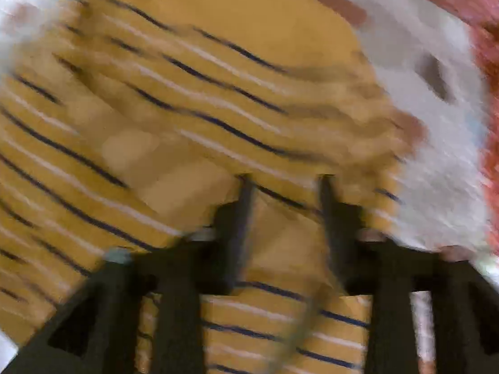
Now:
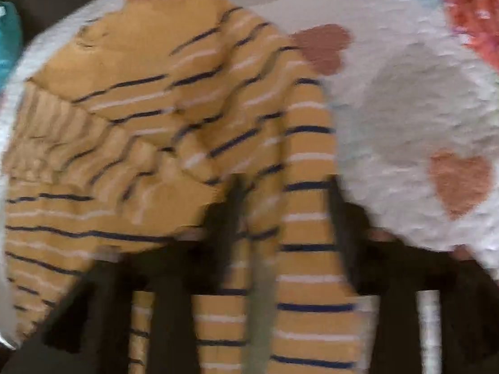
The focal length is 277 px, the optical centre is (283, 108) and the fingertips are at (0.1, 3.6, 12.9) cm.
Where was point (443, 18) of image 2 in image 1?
[477, 156]
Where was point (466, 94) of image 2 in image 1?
[467, 215]
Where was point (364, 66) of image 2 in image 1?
[426, 164]
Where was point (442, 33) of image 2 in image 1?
[473, 167]
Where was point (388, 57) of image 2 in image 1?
[440, 166]
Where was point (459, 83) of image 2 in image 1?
[466, 207]
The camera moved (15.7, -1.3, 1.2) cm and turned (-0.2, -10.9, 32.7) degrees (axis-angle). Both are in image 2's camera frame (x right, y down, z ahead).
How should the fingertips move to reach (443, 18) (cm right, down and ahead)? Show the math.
In image 1: (477, 156)
Lens distortion: too large to triangulate
Depth by eye ≈ 25.7 cm
Right of the camera ≈ 17.6 cm
Down from the camera ≈ -10.0 cm
Offset = (right, down, depth) - fingertips = (17.6, -10.0, 25.7) - (0.1, 3.6, 12.9) = (17.5, -13.6, 12.8) cm
Between the fingers? no
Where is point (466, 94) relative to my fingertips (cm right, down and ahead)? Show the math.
In image 1: (467, 215)
Lens distortion: too large to triangulate
Depth by eye ≈ 21.5 cm
Right of the camera ≈ 16.8 cm
Down from the camera ≈ -1.4 cm
Offset = (right, down, depth) - fingertips = (16.8, -1.4, 21.5) - (0.1, 3.6, 12.9) = (16.7, -5.0, 8.6) cm
Between the fingers? no
